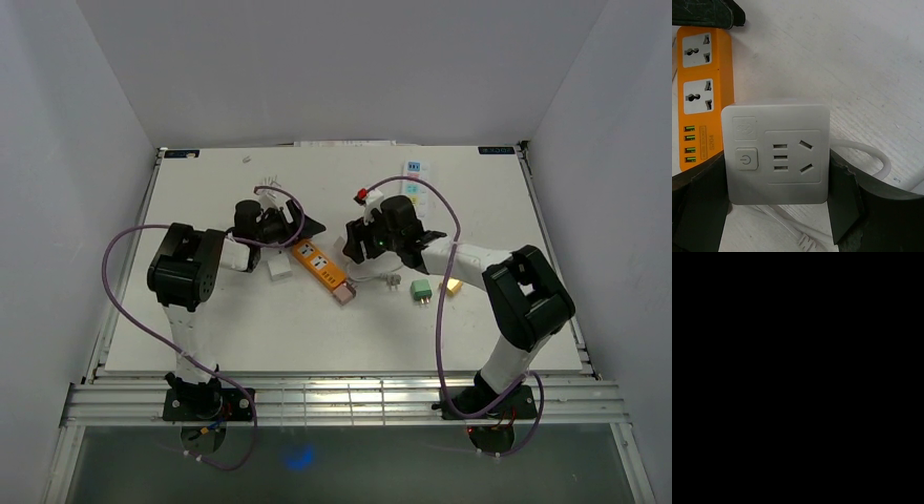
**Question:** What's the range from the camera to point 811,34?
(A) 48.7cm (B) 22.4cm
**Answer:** (B)

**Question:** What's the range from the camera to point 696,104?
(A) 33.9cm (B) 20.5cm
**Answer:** (B)

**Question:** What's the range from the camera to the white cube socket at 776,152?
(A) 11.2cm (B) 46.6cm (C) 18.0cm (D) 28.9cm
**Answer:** (A)

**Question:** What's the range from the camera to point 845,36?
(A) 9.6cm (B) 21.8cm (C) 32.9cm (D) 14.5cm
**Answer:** (B)

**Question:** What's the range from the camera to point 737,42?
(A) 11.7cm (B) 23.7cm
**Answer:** (B)

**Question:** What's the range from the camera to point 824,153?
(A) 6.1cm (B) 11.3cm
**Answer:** (B)

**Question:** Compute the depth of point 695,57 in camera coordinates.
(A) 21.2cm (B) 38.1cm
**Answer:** (A)

